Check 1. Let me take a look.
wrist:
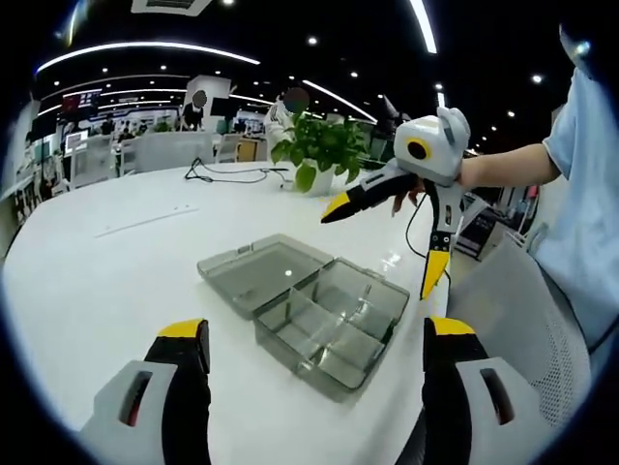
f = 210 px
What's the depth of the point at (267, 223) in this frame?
45 centimeters from the camera.
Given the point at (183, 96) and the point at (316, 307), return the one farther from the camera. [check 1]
The point at (183, 96), I'd say.
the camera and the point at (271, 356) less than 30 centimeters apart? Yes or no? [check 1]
Yes
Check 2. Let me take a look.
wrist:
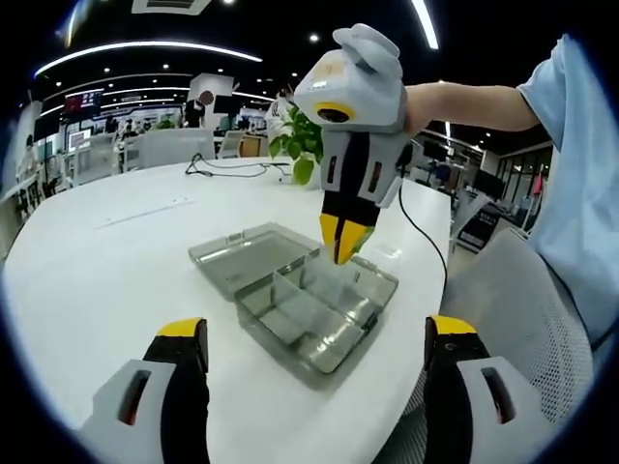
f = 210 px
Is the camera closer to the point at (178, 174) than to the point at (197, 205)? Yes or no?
No
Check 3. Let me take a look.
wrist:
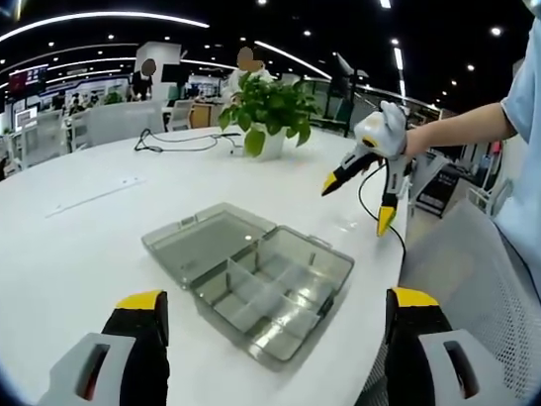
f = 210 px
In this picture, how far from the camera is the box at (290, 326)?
The camera is 20 centimeters from the box at (290, 326).
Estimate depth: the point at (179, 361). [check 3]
The depth is 14 centimeters.
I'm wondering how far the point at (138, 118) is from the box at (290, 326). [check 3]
It's about 121 centimeters.
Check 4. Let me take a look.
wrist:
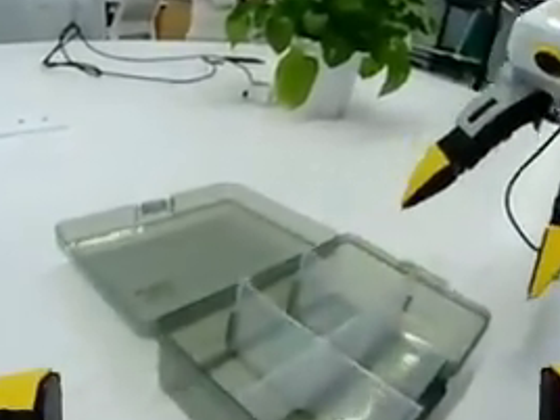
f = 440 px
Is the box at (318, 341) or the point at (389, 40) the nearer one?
The box at (318, 341) sits closer.
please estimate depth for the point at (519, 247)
Maybe 45 centimeters.
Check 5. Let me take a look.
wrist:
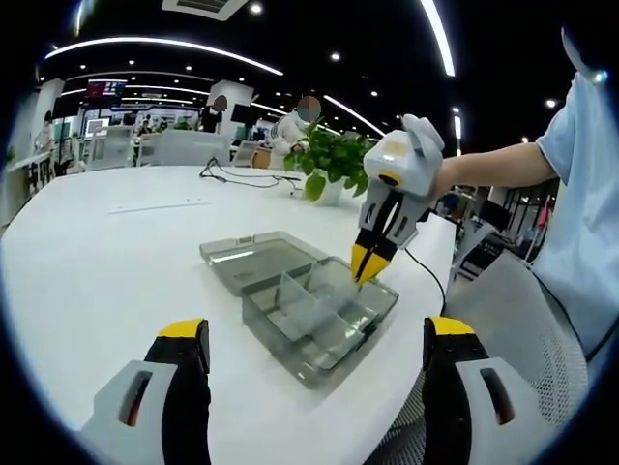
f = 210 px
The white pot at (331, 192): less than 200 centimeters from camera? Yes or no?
Yes
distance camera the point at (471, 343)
It's roughly 6 centimeters from the lens.
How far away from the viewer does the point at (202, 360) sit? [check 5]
That's 7 centimeters.
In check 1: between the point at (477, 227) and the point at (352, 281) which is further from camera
The point at (477, 227) sits farther back.
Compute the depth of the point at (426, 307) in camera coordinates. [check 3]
The depth is 7 centimeters.
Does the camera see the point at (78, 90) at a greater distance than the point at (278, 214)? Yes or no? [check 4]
Yes
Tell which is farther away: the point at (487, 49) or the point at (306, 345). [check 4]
The point at (487, 49) is further away.
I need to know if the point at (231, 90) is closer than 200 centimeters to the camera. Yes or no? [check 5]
No
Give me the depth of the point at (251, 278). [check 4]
Maybe 24 centimeters.
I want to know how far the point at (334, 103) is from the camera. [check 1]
About 463 centimeters.
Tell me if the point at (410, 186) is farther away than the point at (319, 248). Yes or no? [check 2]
Yes
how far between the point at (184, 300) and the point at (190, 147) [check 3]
That's roughly 69 centimeters.
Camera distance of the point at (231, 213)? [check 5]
It's about 46 centimeters away.
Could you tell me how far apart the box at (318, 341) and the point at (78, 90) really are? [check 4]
Looks like 59 centimeters.
